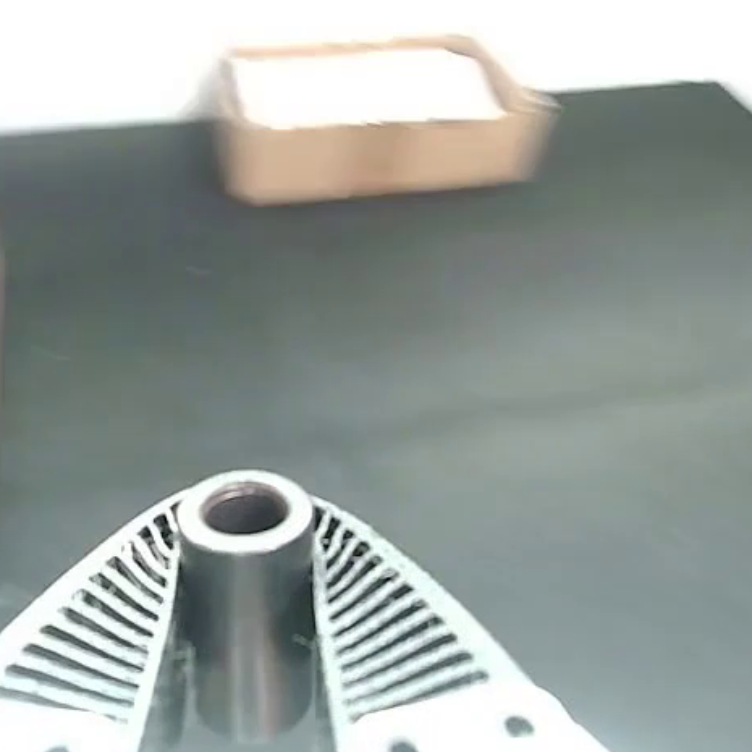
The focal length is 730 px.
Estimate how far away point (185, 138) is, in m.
0.55
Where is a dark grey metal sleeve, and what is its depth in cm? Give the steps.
Location: (245, 649)
Endpoints: (245, 471), (245, 741)
Apparent span = 741 - 471 = 270 px
True span ≈ 4.2 cm
Depth = focal length * true span / apparent span = 730 * 4.2 / 270 = 11.4 cm
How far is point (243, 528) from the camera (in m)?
0.12
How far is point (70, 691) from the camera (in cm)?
8.6
